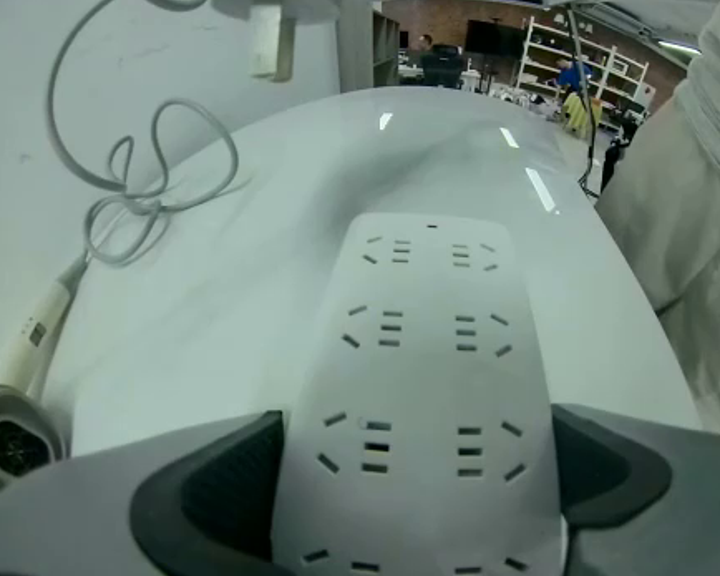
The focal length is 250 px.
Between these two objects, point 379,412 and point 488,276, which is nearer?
point 379,412

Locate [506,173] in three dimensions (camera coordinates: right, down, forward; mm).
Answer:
(147, -122, 217)

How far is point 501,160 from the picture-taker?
23.7 cm

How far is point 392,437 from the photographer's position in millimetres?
79

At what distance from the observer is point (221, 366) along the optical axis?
122mm

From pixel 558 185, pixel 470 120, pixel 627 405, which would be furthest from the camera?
pixel 470 120

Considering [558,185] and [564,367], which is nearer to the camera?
[564,367]

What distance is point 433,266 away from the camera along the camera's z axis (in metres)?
0.114

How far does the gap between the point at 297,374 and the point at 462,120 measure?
41.9 centimetres

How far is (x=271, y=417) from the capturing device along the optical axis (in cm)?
9.2

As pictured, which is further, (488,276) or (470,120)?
(470,120)

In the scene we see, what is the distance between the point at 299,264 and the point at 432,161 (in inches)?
6.93

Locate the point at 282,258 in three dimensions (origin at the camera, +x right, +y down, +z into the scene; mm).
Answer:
(-50, -19, 164)

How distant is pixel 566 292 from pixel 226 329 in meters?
0.204

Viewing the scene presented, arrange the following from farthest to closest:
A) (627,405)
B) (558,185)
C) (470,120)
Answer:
(470,120) → (558,185) → (627,405)

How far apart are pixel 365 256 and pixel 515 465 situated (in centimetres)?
10.9

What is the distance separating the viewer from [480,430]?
74mm

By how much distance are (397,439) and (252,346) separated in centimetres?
8.6

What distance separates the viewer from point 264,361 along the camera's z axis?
0.121m

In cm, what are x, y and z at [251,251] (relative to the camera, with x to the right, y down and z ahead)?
(-7.5, -2.5, 17.2)

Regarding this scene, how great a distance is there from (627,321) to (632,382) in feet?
0.148

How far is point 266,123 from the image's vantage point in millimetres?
371

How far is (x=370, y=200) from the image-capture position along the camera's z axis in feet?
0.644
